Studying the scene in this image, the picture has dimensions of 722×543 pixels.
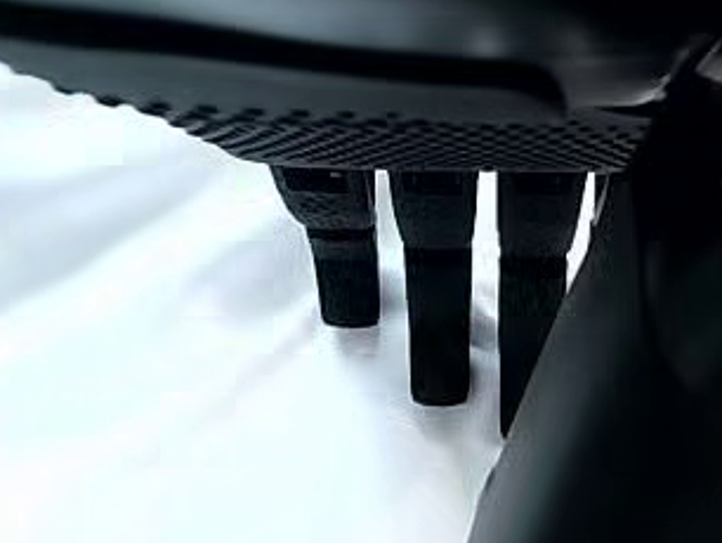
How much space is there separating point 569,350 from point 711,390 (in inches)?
0.57

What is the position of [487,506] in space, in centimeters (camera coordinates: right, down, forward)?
(1.4, 2.6, 7.7)

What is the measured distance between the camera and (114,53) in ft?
0.224

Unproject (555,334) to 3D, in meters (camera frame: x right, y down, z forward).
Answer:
(0.019, 0.006, 0.067)

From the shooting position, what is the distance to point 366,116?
78 millimetres

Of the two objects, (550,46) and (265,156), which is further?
(265,156)

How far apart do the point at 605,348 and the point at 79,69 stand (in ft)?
0.177

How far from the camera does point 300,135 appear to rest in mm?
87

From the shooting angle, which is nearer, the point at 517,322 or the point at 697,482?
the point at 697,482

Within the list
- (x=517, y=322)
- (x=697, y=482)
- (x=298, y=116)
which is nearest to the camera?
(x=697, y=482)

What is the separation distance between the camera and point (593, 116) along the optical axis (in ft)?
0.232

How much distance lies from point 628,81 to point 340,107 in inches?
1.14

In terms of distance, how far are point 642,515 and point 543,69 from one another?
0.041 metres

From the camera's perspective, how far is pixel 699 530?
2.29 inches

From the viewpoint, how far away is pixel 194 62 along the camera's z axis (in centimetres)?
6.8

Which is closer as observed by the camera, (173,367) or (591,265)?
(591,265)

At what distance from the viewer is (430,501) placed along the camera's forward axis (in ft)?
0.571

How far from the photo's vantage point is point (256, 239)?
0.207 meters

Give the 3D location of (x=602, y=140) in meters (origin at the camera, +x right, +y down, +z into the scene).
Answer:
(0.027, -0.015, 0.078)

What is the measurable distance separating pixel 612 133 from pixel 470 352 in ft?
0.340

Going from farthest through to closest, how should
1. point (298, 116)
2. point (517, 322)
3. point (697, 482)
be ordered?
1. point (517, 322)
2. point (298, 116)
3. point (697, 482)

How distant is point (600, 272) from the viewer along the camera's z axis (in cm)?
6.3

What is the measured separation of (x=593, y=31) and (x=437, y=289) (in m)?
0.104
